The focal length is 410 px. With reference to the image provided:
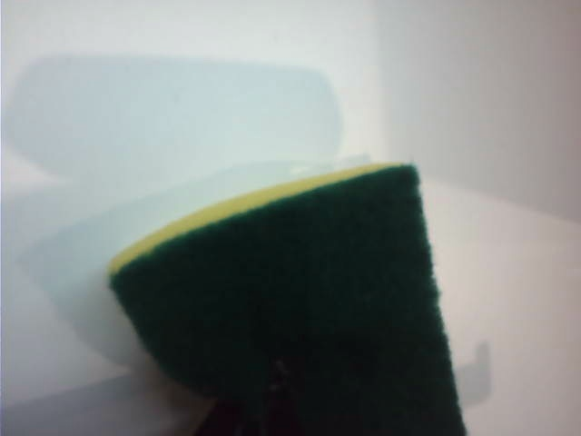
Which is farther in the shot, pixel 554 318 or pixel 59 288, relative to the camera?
pixel 554 318

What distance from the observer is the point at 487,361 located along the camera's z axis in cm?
14.0

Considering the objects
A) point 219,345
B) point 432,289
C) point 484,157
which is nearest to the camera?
point 219,345

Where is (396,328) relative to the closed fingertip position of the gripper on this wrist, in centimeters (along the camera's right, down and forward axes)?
(3.4, -1.1, 0.8)

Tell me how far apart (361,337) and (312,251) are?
0.024m

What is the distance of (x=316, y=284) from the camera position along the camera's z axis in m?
0.092

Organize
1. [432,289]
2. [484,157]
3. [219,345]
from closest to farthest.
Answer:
1. [219,345]
2. [432,289]
3. [484,157]

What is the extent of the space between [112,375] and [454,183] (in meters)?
0.114

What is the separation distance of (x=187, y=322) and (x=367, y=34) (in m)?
0.098

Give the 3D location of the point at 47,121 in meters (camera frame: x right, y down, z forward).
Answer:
(-0.056, -0.022, 0.092)

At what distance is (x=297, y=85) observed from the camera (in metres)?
0.116

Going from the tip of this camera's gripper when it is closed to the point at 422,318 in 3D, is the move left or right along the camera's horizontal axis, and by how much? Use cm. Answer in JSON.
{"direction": "right", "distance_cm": 4.2}

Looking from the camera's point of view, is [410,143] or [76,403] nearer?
[76,403]

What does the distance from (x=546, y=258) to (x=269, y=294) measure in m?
0.117

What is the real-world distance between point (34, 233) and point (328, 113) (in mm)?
80

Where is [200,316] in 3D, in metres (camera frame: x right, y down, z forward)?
(-0.020, 0.020, 0.084)

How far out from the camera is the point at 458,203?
0.452 feet

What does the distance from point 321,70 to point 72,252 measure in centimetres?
8.1

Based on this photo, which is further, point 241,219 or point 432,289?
point 432,289

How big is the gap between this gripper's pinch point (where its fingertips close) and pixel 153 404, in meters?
0.027

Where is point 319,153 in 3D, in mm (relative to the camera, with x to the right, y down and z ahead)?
(6, -19, 118)

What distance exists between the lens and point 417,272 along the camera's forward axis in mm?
109

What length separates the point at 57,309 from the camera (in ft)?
0.302

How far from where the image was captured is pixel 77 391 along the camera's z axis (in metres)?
0.093

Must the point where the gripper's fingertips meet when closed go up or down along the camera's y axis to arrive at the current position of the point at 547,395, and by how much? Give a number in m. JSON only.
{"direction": "down", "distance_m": 0.027}

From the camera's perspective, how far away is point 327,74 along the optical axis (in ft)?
0.393

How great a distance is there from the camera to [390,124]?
0.128m
